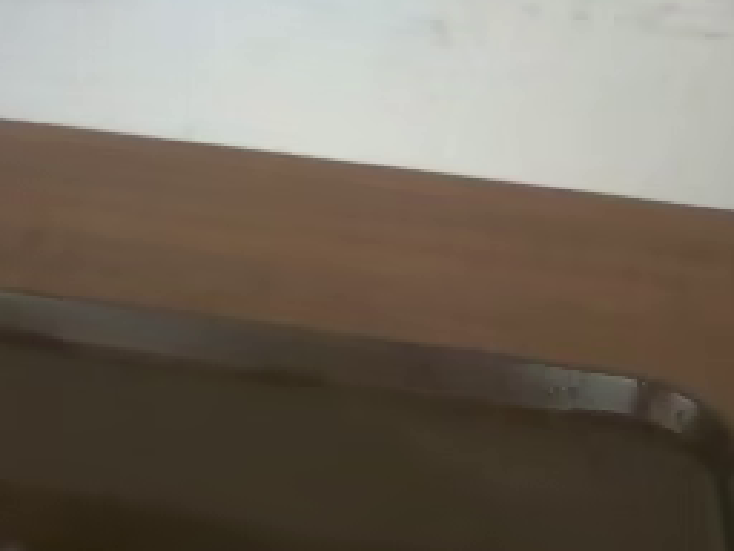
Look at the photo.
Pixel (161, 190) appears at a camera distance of 0.59 m.
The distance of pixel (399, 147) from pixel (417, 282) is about 0.16 m.
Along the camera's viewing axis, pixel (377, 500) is 0.36 m out.
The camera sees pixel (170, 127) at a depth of 0.67 m.
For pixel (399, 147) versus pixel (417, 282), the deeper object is pixel (399, 147).
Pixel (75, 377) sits 0.41 m from the camera.
